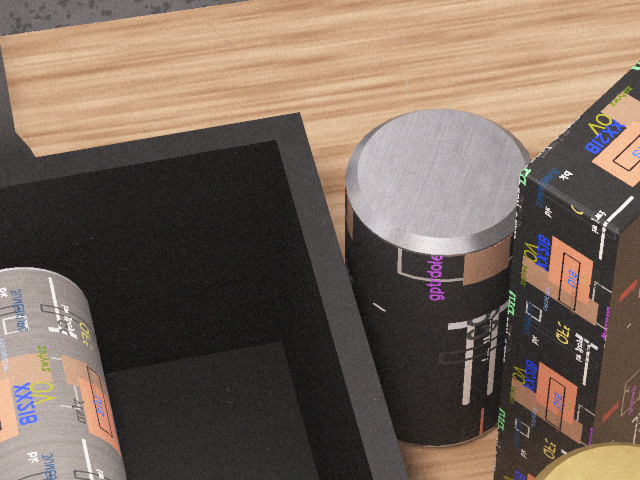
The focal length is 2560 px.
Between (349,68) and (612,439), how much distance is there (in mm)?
248

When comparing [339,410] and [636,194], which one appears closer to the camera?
[636,194]

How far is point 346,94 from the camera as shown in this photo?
1064 millimetres

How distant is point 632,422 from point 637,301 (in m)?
0.079

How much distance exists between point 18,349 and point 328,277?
0.105 meters

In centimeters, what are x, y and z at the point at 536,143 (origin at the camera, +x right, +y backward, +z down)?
(8.8, -104.7, -3.9)

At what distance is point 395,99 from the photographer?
1.062m

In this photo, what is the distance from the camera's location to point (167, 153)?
88.6 centimetres

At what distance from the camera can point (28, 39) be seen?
1085 mm

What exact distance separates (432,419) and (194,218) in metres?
0.115

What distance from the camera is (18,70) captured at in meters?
1.074

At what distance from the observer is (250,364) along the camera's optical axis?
38.32 inches

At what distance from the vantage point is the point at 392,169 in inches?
34.56

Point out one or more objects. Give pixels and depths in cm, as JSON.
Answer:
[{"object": "can", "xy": [435, 266], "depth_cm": 86.4}]

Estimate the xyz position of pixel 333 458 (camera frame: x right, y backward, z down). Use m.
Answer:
(0.005, -0.888, 0.076)

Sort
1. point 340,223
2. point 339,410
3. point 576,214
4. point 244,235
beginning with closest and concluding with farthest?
point 576,214 < point 339,410 < point 244,235 < point 340,223

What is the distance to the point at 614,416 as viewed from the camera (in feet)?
2.879

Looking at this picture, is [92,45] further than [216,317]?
Yes
